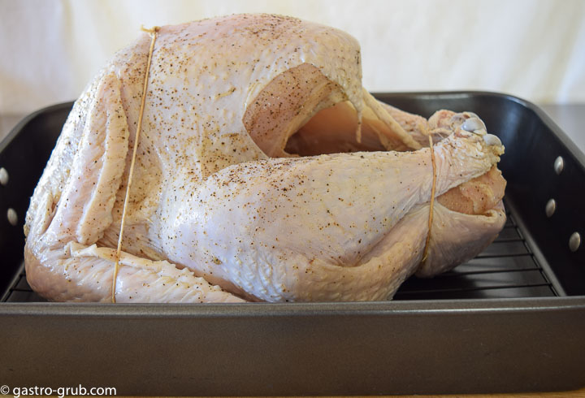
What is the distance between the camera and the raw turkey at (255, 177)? About 25.6 in.
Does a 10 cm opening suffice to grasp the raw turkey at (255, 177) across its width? No.
